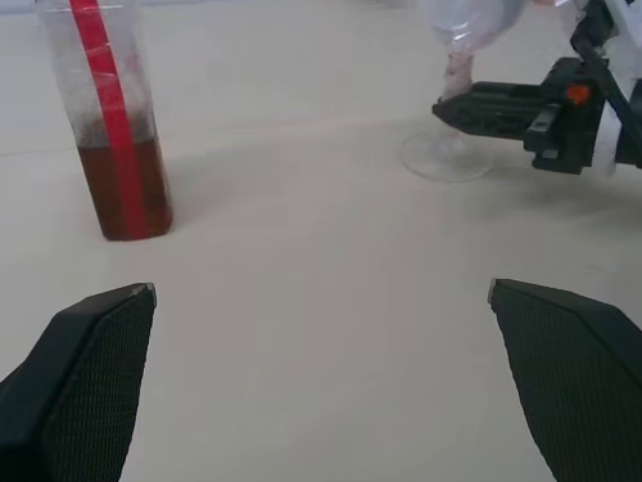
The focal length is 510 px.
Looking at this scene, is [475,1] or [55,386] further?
[475,1]

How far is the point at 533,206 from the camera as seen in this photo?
327 mm

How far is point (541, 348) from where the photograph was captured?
8.7 cm

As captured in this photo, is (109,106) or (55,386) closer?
(55,386)

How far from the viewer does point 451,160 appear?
367mm

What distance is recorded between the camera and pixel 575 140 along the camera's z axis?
282mm

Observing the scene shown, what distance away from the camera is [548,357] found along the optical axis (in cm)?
8.4

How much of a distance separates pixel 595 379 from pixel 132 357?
7.1cm

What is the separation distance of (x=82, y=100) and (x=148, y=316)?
179mm

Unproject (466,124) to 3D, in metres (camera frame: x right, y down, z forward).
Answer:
(0.091, -0.073, 0.326)

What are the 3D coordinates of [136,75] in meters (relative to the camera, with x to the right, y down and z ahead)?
(-0.088, -0.079, 0.238)

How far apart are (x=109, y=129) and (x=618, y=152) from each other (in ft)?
0.848

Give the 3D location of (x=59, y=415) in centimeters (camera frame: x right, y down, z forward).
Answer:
(-3.2, 2.1, 5.9)

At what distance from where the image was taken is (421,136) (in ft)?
1.277

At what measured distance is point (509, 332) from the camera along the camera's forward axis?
99 millimetres

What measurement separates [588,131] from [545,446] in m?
0.237

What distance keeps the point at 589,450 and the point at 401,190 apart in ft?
0.890

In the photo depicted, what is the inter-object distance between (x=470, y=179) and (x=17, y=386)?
0.326 m

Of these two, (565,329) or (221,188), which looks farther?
(221,188)

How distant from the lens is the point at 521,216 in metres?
0.318

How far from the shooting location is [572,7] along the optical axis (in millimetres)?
248
